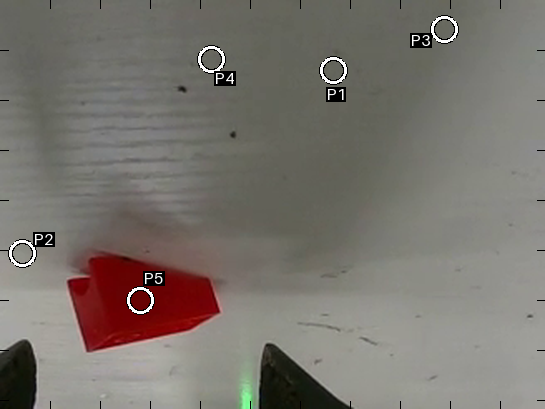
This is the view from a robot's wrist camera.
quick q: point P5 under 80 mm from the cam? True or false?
false
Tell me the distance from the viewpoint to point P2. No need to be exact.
approximately 148 mm
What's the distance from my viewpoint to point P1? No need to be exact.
approximately 103 mm
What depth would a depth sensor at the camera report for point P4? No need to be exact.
approximately 99 mm
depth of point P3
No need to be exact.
approximately 98 mm
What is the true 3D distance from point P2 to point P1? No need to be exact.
approximately 87 mm
